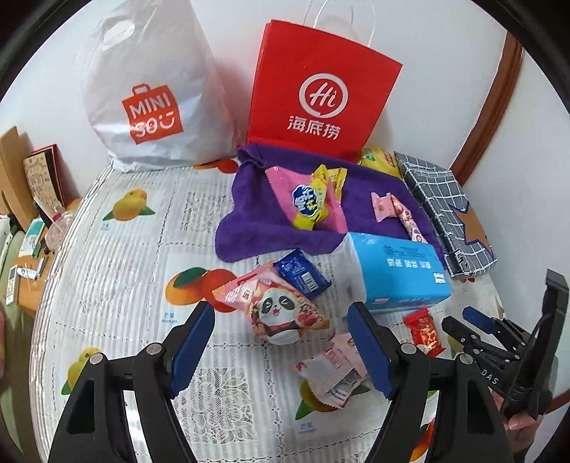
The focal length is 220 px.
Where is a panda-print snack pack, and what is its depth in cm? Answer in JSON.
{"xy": [281, 313], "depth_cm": 18.3}
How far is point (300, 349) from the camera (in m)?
0.205
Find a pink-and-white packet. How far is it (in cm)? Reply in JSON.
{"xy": [331, 370], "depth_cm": 17.8}
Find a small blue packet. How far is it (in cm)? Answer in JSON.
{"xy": [303, 274], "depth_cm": 23.9}
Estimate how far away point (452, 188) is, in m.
0.451
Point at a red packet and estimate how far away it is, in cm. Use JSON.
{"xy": [424, 331], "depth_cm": 22.0}
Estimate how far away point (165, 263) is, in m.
0.228
